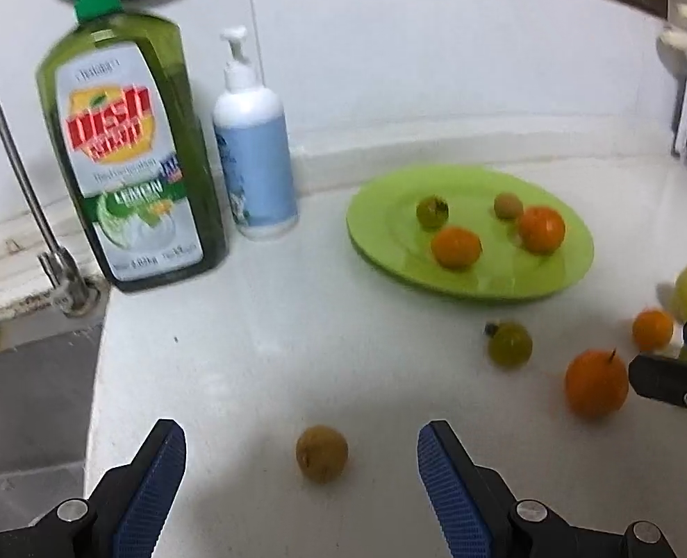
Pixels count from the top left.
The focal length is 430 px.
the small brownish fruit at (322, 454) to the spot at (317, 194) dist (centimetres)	31.7
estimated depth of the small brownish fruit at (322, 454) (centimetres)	18.8
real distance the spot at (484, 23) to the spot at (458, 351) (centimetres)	38.3
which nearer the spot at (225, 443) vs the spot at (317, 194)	spot at (225, 443)
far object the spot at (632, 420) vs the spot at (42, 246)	spot at (42, 246)
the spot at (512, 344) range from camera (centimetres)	23.9
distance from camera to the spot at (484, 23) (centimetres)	41.0
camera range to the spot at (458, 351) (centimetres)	26.4
